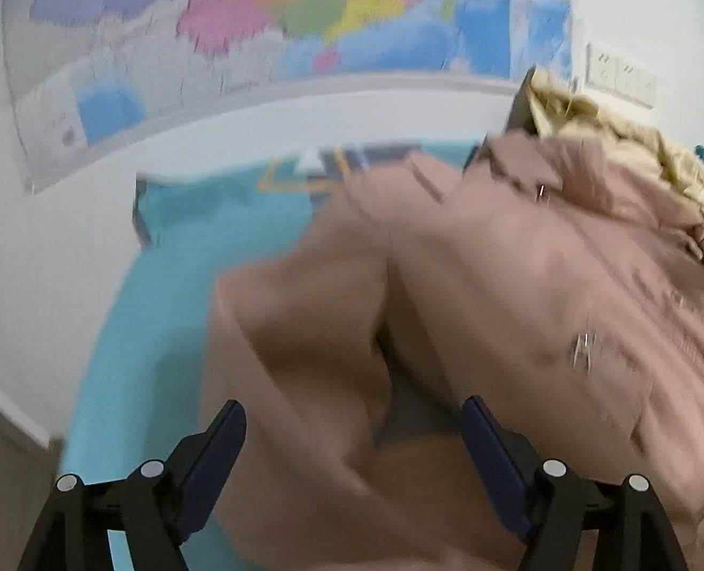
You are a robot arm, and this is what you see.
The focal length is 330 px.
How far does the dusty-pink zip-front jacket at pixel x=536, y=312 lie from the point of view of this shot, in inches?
9.0 inches
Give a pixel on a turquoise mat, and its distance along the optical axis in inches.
x=180, y=247, 15.0 inches
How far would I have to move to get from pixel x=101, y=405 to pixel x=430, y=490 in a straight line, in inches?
10.3 inches
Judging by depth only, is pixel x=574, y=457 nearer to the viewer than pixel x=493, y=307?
yep
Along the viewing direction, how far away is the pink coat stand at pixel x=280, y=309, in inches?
pink coat stand not found
